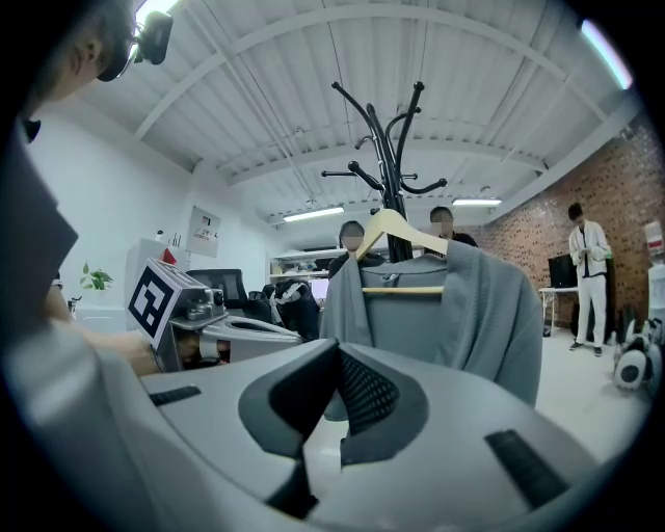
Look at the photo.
**Question:** Give me the range from the camera to the spot at (304, 329). Use metres.
**Answer:** Approximately 1.57 metres

**Question:** How far is the spot at (248, 235) from where the picture was taken? Use metres.
**Answer:** Approximately 2.61 metres

**Question:** Camera-to-spot at (204, 195) range? Use metres.
**Answer:** Approximately 1.56 metres

